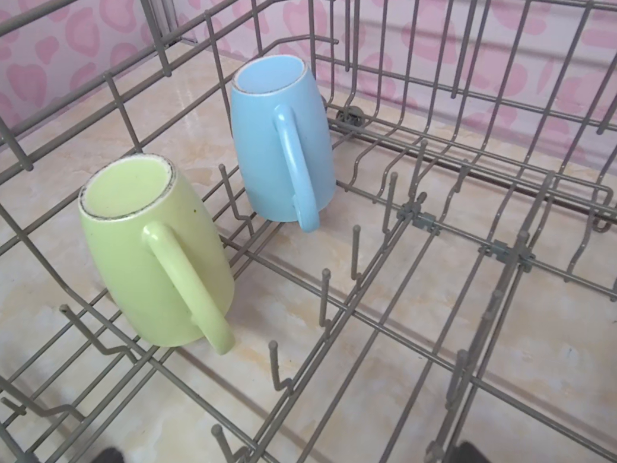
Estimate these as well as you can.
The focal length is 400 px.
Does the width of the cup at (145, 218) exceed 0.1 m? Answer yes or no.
no
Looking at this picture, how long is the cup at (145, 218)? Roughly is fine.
approx. 0.11 m
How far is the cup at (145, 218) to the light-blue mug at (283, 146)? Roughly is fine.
approx. 0.11 m
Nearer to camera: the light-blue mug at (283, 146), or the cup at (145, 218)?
the cup
